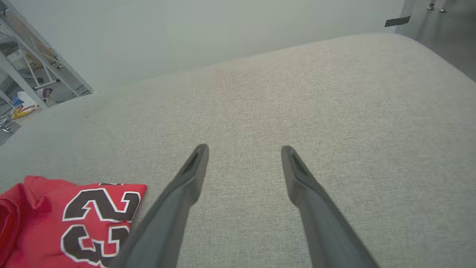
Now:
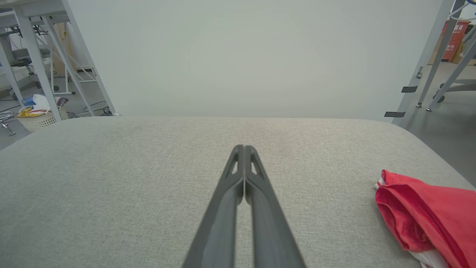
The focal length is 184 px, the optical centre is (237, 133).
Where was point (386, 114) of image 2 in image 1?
[387, 23]
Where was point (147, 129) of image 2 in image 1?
[112, 102]
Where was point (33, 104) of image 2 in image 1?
[21, 102]
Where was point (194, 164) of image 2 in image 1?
[159, 130]
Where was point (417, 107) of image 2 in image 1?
[429, 9]
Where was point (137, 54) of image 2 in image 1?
[85, 18]
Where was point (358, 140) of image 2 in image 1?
[346, 62]
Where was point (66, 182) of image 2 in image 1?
[42, 175]
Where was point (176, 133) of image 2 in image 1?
[141, 99]
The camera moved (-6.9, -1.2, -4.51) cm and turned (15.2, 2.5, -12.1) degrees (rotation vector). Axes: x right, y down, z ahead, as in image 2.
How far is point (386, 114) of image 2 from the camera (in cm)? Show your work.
Match in image 1: (387, 23)
Lens distortion: too large to triangulate
Depth by eye: about 64.2 cm
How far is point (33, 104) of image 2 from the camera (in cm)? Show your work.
Match in image 1: (21, 102)
Lens distortion: too large to triangulate
Depth by eye: about 131.5 cm
